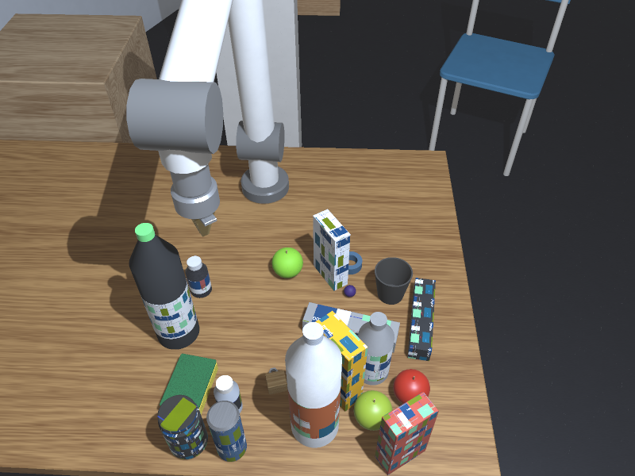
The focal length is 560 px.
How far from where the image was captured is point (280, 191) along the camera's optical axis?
1.424 m

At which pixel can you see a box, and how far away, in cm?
(421, 320), 114.6 cm

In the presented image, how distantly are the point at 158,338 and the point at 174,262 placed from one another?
0.229 meters

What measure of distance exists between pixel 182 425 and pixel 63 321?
445 mm

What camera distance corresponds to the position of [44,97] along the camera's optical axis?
189.2 cm

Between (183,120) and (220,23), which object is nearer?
(183,120)

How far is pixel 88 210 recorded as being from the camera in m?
1.423

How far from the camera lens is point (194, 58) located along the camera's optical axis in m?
0.758

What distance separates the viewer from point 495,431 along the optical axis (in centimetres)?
186.0

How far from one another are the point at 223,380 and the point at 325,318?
0.701 feet

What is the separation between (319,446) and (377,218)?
594mm

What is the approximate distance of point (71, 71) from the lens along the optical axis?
6.199ft

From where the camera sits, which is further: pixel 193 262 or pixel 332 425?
pixel 193 262

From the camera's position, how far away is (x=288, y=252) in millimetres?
1238

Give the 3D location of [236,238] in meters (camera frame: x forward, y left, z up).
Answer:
(1.356, 0.194, -0.001)

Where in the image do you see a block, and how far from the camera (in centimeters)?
(276, 382), 106.6 centimeters

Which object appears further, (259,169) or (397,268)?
(259,169)

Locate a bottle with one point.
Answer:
[377, 347]

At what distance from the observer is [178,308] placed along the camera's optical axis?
106.1 centimetres

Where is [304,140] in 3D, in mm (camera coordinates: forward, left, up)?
(2917, 68, 504)
